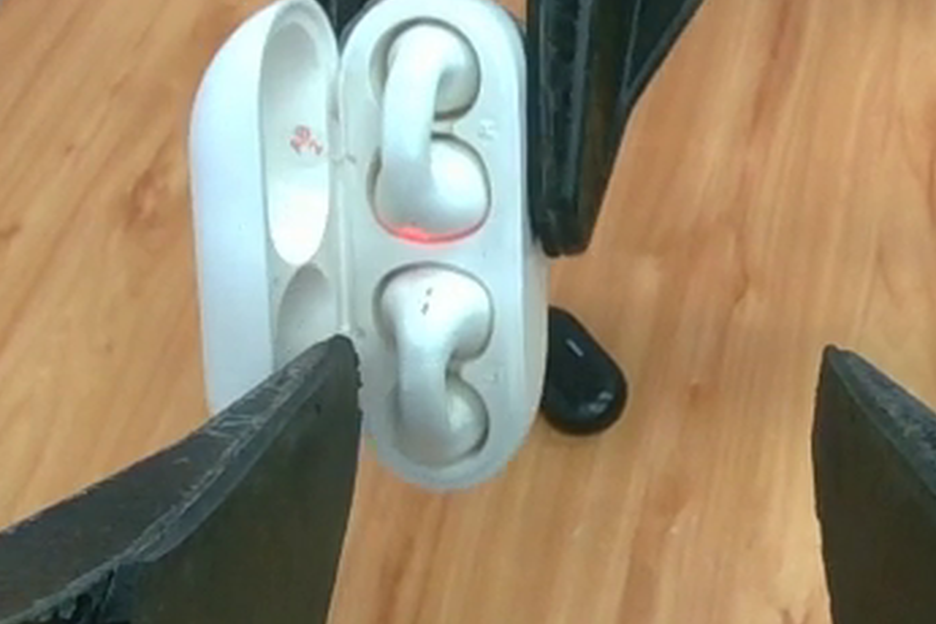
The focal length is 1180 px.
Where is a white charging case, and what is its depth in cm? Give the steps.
Location: (297, 248)
Opposite edges: (354, 25), (386, 464)
Apparent size = sqrt((386 - 354)^2 + (464 - 25)^2) = 440 px
True size: about 5.7 cm
Distance from the camera = focal length * true size / apparent size = 1180 * 5.7 / 440 = 15.3 cm
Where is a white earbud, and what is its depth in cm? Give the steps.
Location: (432, 297)
Opposite edges: (431, 263), (451, 460)
Apparent size = sqrt((451 - 431)^2 + (460 - 263)^2) = 198 px
True size: about 2.6 cm
Distance from the camera = focal length * true size / apparent size = 1180 * 2.6 / 198 = 15.5 cm
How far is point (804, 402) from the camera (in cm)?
52.3
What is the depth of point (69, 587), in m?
0.074
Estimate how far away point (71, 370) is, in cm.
54.3
